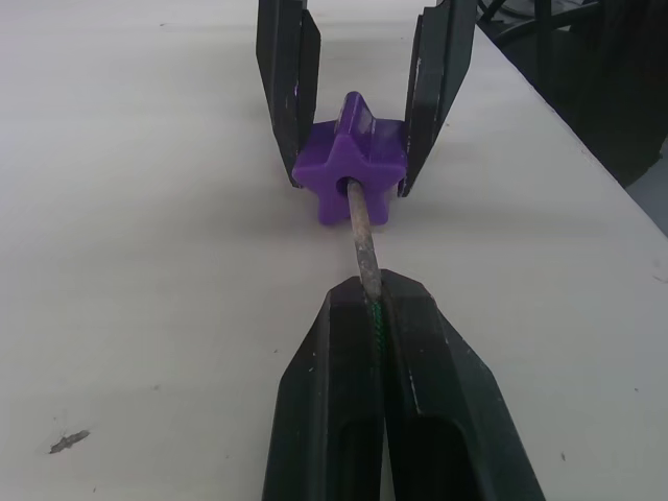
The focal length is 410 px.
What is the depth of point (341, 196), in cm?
12.1
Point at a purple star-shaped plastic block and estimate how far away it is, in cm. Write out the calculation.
Location: (360, 146)
Edge pixels: (329, 223), (371, 114)
Size in pixels = sqrt((371 - 329)^2 + (223 - 114)^2) = 117 px
True size: about 3.5 cm
Depth = focal length * true size / size in pixels = 410 * 3.5 / 117 = 12.3 cm
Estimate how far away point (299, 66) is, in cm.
11.5
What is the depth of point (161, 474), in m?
0.08
